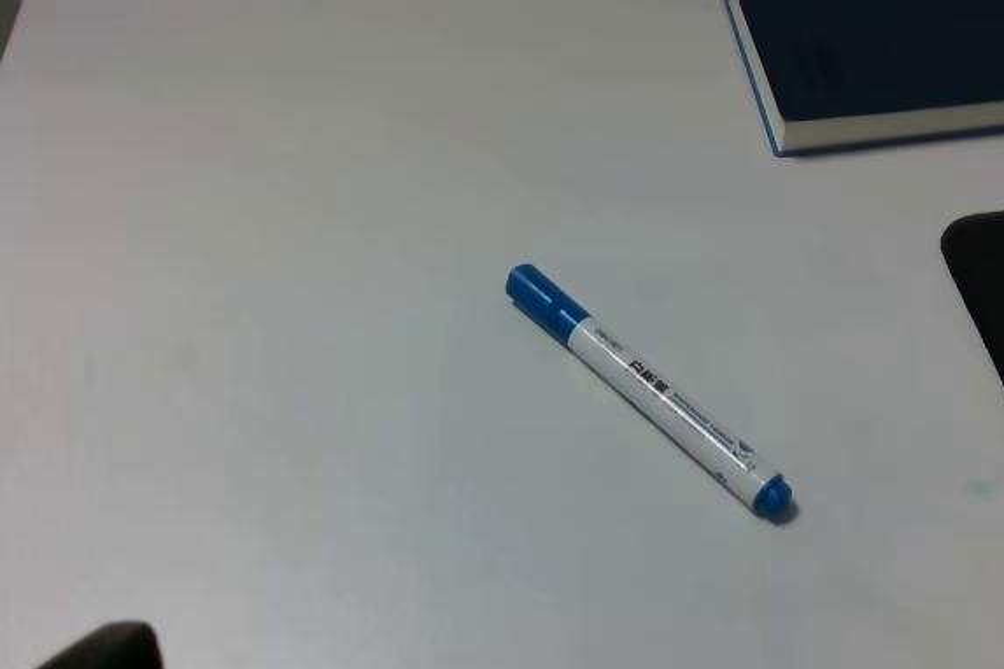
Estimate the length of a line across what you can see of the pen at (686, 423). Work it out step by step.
True size ≈ 14.0 cm
Edges: (511, 270), (787, 511)
Apparent size = √((787 − 511)² + (511 − 270)²) = 366 px
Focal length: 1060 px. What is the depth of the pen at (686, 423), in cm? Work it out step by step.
Depth = focal length × true size / apparent size = 1060 × 14.0 / 366 = 40.5 cm
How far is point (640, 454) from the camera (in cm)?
38.6
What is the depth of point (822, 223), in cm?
44.7
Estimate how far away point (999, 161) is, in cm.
47.0
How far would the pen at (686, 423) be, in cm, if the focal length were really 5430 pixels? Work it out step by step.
Depth = focal length × true size / apparent size = 5430 × 14.0 / 366 = 207.7 cm
